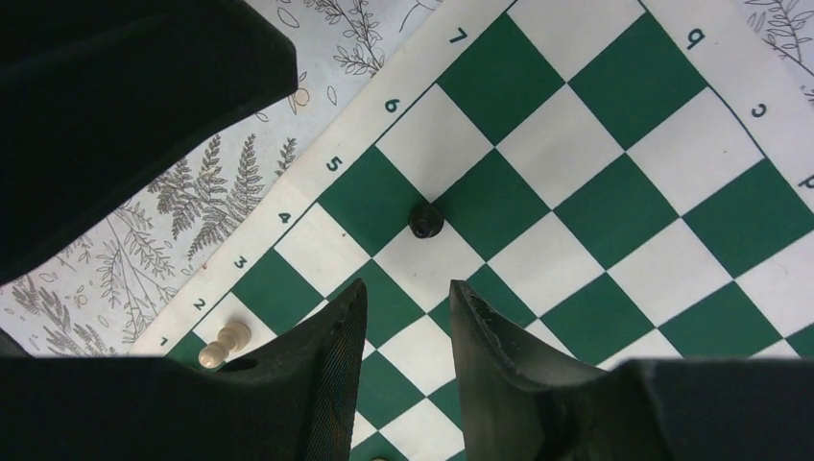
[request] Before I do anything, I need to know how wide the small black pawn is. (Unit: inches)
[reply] 0.6 inches
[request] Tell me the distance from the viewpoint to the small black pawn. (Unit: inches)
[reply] 7.0 inches
